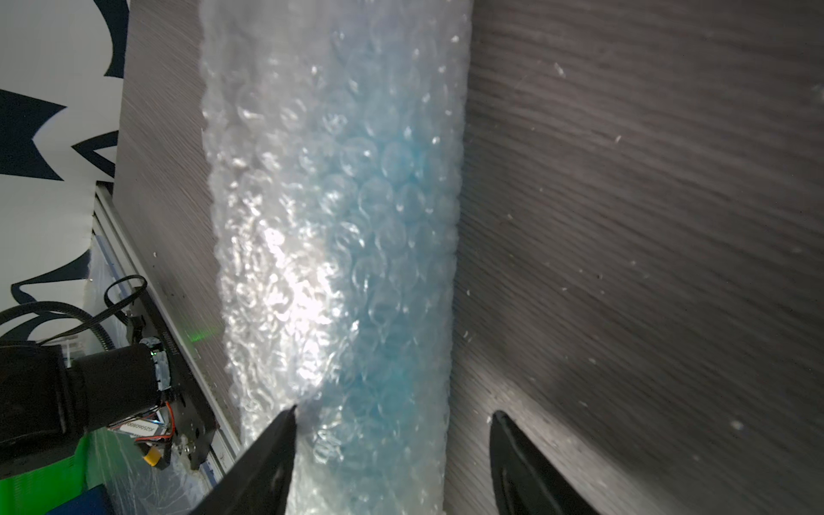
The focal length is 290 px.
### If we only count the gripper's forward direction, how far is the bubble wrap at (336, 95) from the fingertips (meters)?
0.017

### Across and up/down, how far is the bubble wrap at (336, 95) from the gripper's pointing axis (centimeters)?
left 1.6, then up 9.0

